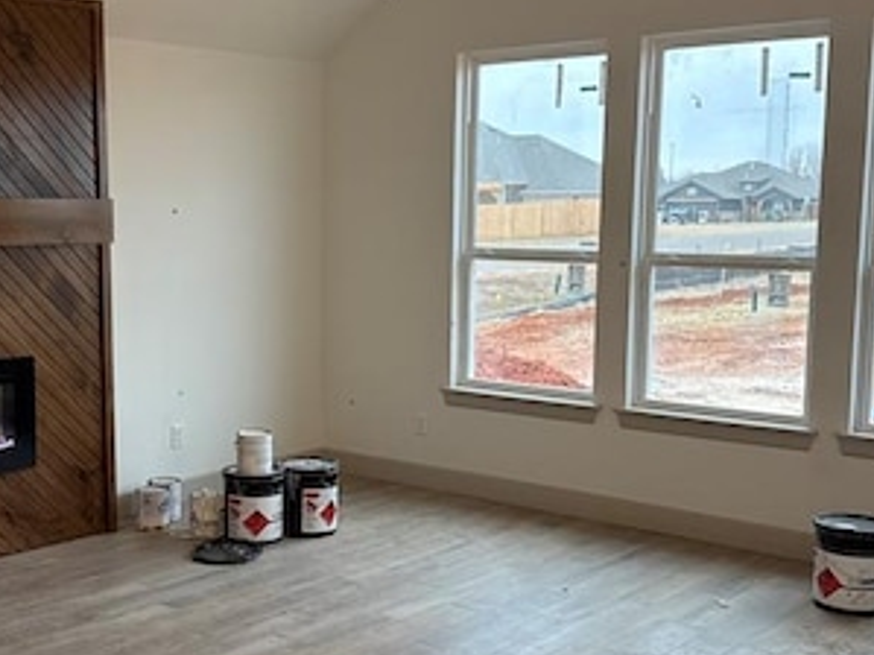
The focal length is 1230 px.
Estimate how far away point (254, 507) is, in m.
5.738
